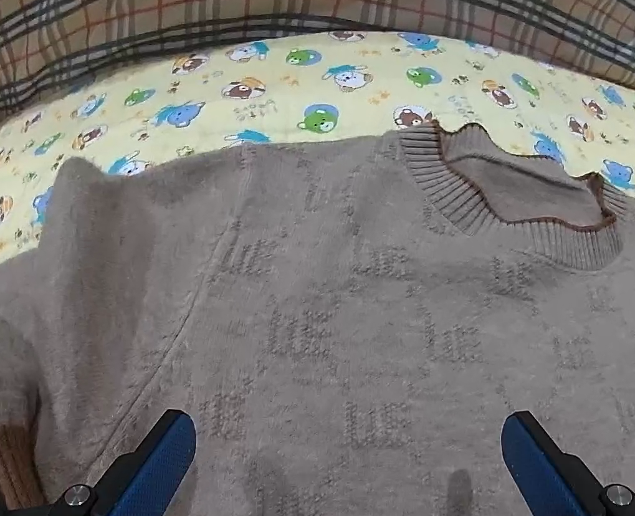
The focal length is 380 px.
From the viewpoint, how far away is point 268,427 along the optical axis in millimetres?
136

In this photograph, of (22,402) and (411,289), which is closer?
(22,402)

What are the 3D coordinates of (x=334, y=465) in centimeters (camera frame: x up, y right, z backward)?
(-7.5, 0.5, -12.6)

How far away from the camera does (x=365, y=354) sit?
0.498 feet

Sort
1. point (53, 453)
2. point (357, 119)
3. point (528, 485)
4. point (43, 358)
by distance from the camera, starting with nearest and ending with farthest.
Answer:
point (528, 485), point (53, 453), point (43, 358), point (357, 119)

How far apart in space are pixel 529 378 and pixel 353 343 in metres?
0.08

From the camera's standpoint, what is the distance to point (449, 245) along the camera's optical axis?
17.8 cm

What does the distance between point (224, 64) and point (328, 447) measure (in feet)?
0.97

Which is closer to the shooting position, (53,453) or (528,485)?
(528,485)

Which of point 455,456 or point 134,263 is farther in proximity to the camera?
point 134,263

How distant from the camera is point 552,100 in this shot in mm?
257

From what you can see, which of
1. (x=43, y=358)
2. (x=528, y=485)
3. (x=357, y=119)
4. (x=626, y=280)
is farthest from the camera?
(x=357, y=119)

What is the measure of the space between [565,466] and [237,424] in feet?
0.38

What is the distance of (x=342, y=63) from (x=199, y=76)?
0.12 metres

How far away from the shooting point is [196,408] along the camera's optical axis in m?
0.14

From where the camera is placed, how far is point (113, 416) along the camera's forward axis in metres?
0.13

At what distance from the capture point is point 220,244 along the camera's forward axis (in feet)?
0.61

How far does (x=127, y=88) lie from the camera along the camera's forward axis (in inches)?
11.42

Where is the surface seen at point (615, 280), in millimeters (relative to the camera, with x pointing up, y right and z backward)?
(-7, 164, -167)

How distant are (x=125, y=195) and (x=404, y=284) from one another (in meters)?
0.15

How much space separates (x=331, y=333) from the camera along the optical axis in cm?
15.8

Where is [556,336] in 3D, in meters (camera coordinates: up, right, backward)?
(-0.032, 0.105, -0.144)

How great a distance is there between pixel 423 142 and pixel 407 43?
153mm
